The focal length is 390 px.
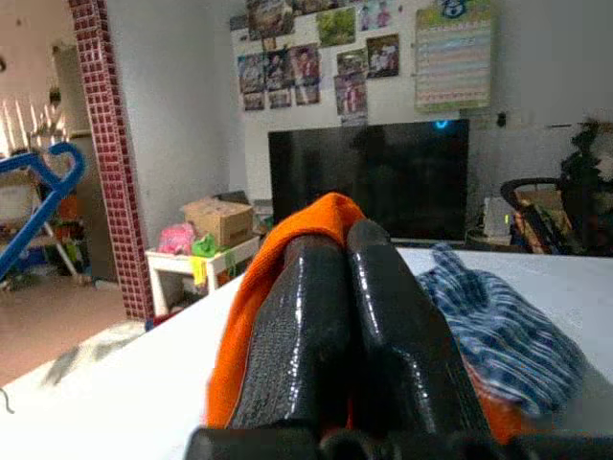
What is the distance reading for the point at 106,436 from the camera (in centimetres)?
34.0

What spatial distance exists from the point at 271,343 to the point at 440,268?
1.363 feet

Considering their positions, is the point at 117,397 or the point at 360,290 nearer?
the point at 360,290

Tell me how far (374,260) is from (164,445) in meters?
0.34

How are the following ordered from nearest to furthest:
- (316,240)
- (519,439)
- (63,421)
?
(519,439) → (316,240) → (63,421)

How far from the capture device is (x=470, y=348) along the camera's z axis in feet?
1.04

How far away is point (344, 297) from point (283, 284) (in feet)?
0.04

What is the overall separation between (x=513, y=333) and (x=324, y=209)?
297mm

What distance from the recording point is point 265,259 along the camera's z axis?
9.0cm

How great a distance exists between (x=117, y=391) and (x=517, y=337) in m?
0.39

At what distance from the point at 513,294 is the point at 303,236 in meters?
0.36

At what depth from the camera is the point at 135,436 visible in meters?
0.34

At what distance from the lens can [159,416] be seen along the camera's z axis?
0.36 meters

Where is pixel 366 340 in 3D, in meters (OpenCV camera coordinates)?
(0.009, 0.018, 0.061)

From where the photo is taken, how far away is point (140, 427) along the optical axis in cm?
34.9

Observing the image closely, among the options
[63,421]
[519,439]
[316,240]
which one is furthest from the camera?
[63,421]

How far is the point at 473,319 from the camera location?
1.180 ft

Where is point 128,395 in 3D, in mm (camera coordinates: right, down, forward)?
(-181, 175, 396)

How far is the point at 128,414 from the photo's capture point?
1.203ft

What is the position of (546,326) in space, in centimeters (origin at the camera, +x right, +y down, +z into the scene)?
(21.0, 8.9, 33.6)

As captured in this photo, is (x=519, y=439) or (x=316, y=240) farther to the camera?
(x=316, y=240)

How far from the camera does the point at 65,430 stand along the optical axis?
0.35 m

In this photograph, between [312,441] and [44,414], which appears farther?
[44,414]
